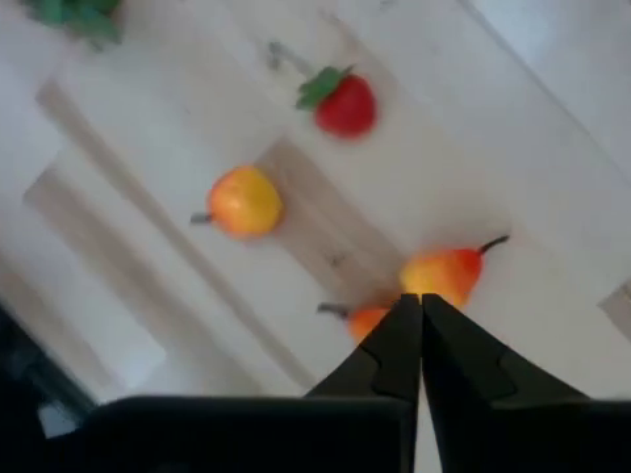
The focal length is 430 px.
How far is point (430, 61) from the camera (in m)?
0.18
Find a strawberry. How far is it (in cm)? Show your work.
Pixel: (337, 93)
Endpoints: (314, 77), (370, 129)
Size in pixels = √((370 − 314)² + (129 − 77)²) = 76 px
Real size ≈ 3.1 cm
Depth = focal length × real size / size in pixels = 430 × 3.1 / 76 = 17.5 cm
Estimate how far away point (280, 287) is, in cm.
20.7
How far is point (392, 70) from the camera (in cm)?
18.5
